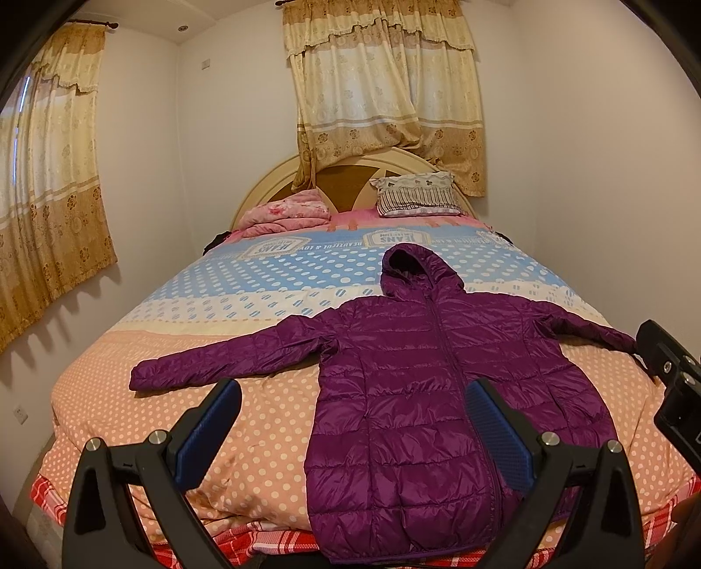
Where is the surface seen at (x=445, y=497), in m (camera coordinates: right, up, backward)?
(0.099, -0.212, -0.219)

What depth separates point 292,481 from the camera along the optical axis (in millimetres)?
281

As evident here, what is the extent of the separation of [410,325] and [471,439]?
0.984 ft

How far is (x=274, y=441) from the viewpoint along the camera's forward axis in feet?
1.118

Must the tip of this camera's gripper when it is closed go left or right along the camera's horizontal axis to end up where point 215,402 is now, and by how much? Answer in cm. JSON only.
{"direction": "left", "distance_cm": 5.3}

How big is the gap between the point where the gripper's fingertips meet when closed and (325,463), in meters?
0.227

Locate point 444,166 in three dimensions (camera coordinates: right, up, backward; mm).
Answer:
(702, 1042, -1819)

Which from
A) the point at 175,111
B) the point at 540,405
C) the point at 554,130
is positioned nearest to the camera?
the point at 540,405

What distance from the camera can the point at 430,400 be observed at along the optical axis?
0.362m

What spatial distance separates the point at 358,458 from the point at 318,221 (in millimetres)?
1521

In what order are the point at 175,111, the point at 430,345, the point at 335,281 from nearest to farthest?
the point at 430,345
the point at 335,281
the point at 175,111

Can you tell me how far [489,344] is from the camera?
1.495 feet

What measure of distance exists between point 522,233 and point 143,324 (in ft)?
8.507

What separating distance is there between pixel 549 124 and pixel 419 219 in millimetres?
1429

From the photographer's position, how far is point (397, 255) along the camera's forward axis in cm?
78.6

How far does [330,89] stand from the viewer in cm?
155.6

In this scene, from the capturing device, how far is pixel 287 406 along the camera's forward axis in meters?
0.405

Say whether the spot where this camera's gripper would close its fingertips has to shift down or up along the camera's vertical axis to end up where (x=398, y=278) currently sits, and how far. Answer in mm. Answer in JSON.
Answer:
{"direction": "up", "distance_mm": 99}

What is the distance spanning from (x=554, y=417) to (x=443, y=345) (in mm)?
254

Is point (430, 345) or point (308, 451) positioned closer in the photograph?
point (308, 451)

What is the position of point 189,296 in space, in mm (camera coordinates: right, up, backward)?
(-606, 18, -861)

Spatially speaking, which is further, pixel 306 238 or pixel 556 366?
pixel 306 238

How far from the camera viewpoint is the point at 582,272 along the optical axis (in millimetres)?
1334

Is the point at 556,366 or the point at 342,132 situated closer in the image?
the point at 556,366

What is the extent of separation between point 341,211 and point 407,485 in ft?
6.543

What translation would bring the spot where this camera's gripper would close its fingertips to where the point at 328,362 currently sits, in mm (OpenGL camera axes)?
(-44, -77, -348)

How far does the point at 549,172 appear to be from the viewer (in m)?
1.523
